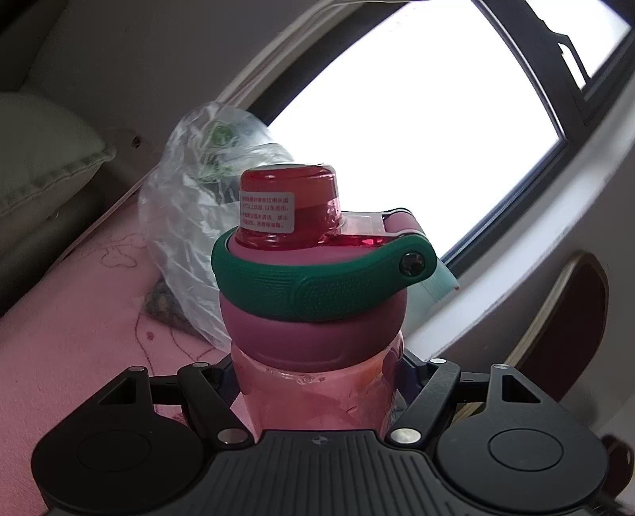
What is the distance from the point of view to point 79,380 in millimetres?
104

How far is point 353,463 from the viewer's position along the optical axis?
0.050 metres

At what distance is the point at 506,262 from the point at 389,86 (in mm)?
419

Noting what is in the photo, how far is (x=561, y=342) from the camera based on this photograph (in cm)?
41.7

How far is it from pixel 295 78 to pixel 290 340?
1.668 ft

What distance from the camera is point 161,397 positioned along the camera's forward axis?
83mm

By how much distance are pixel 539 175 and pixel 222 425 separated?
30.19 inches

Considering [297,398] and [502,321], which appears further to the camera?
[502,321]

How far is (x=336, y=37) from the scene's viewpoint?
406 millimetres

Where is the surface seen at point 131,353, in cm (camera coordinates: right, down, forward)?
(-11.1, 4.6, 14.2)

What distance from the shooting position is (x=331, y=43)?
41.2cm

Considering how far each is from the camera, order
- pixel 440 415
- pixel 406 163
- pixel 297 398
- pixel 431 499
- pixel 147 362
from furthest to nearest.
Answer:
pixel 406 163
pixel 147 362
pixel 297 398
pixel 440 415
pixel 431 499

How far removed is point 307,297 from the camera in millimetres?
80

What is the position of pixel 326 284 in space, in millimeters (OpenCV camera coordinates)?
(1, 3, 79)

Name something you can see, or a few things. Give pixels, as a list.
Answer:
- pink see-through bottle [318,389]

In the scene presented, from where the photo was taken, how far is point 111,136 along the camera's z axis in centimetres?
24.5

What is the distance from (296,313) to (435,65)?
2.056 feet

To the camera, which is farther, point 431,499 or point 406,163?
point 406,163
